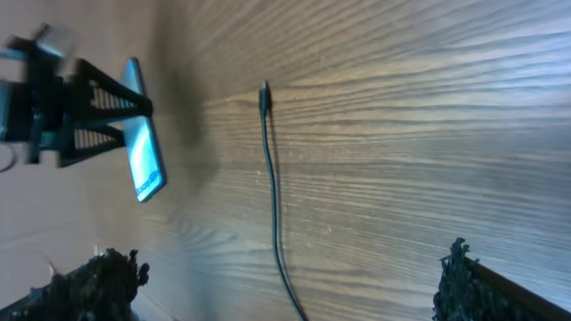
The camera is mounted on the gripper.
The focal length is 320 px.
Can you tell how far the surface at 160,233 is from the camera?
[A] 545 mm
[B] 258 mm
[A]
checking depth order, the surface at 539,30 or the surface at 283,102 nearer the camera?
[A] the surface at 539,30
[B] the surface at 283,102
[A]
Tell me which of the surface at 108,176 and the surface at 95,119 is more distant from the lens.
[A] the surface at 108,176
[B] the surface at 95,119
[A]
